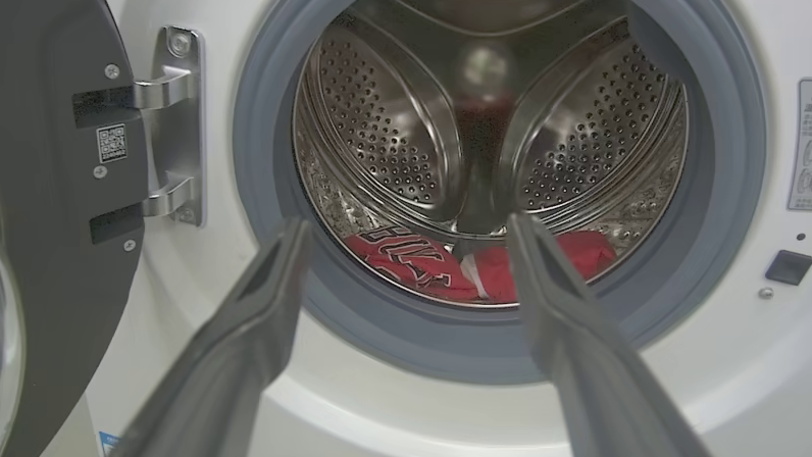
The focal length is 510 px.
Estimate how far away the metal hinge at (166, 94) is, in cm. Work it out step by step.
Physical span ≈ 12.4 cm
Endpoints: (166, 27), (167, 215)
Apparent span = √((167 - 166)² + (215 - 27)²) = 188 px
Distance = focal length · physical span / apparent span = 510 · 12.4 / 188 = 33.6 cm
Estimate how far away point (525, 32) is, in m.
0.645
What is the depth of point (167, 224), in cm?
38.0
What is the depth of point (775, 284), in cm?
33.4
